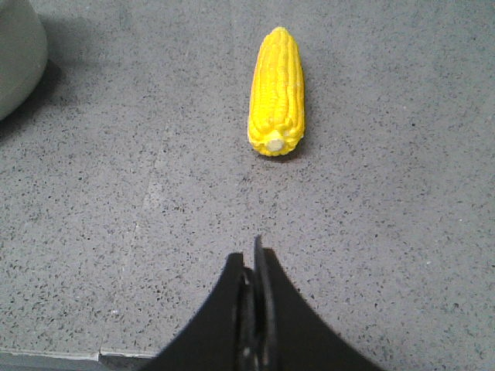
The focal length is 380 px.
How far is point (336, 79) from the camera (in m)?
0.412
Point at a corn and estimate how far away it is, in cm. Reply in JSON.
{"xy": [275, 127], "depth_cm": 31.2}
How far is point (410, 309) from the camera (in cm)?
25.7
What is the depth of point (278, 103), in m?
0.318
